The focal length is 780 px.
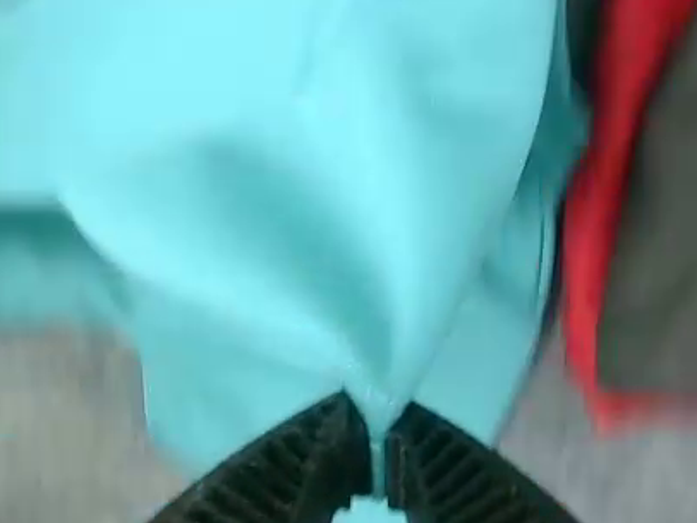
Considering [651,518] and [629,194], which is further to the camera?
[651,518]

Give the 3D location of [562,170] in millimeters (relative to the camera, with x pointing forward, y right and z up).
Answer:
(216, 60, 26)

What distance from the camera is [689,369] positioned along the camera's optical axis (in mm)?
210

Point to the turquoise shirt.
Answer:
(328, 156)

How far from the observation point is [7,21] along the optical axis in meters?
0.238

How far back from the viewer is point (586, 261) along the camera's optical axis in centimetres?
21.6

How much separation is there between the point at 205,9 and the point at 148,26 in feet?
0.058

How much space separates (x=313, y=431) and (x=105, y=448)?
0.565 ft

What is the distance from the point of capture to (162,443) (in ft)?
0.873

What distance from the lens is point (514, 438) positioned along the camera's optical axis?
0.250 m

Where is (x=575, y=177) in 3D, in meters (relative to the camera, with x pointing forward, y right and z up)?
(0.219, 0.065, 0.024)

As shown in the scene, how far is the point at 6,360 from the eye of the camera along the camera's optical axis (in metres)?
0.268

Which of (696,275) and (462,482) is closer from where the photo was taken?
(462,482)

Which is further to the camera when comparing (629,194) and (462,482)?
(629,194)

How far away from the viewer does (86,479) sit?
0.891ft

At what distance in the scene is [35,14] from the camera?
23.6 cm

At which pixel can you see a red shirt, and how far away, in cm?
(615,105), 21.2 cm

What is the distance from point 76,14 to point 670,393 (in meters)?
0.201

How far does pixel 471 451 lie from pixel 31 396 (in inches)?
7.84
